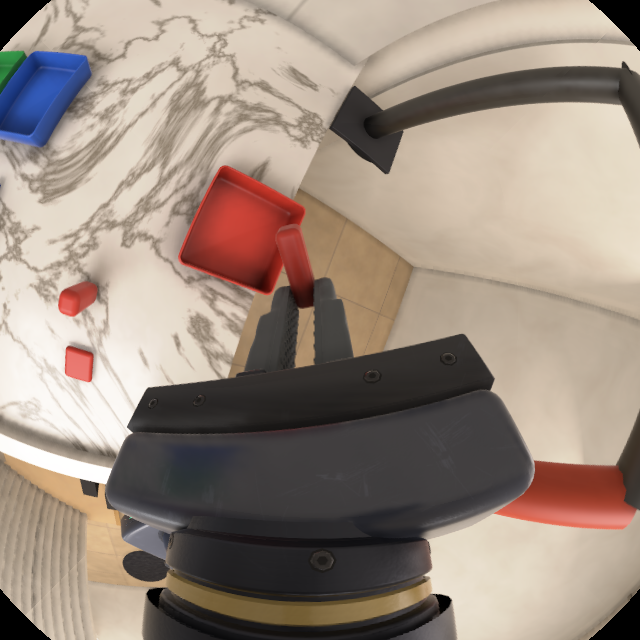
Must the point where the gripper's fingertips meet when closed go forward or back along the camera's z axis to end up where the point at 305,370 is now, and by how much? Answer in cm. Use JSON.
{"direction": "back", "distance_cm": 8.6}

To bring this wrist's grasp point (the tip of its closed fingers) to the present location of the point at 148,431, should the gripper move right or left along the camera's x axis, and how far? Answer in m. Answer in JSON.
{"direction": "left", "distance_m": 0.045}

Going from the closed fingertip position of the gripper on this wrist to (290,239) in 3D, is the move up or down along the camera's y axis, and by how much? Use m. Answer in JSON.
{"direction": "up", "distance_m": 0.027}

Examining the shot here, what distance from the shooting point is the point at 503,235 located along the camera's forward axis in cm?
88.4

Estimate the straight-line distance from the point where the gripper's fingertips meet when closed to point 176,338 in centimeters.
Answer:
27.6

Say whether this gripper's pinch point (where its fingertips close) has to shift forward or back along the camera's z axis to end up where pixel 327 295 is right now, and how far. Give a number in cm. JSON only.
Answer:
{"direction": "back", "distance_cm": 2.7}

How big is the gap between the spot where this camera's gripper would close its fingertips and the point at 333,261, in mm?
1485

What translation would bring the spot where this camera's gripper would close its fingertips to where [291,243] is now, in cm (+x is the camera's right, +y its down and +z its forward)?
(-0.7, -2.6, -2.7)

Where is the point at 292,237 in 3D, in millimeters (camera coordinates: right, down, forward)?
(-14, -43, 127)

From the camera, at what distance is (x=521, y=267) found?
1.05 metres

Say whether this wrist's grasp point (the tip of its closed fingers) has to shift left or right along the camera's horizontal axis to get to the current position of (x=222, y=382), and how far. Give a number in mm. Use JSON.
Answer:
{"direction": "left", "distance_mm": 21}

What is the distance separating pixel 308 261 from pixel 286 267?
1.3 centimetres

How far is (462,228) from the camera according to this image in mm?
1031

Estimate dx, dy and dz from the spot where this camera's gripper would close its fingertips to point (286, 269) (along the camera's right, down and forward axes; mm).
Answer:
(-10, -13, -17)

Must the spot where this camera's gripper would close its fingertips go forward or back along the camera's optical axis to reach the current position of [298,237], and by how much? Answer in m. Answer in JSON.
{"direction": "back", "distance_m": 0.027}

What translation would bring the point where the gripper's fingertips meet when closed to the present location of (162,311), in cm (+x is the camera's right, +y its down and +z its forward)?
(-21.8, 0.3, 15.8)

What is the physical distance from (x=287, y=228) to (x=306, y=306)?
48 mm

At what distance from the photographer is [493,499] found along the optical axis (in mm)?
30

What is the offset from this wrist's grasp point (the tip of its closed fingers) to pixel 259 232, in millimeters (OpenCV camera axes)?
(-84, -118, 205)
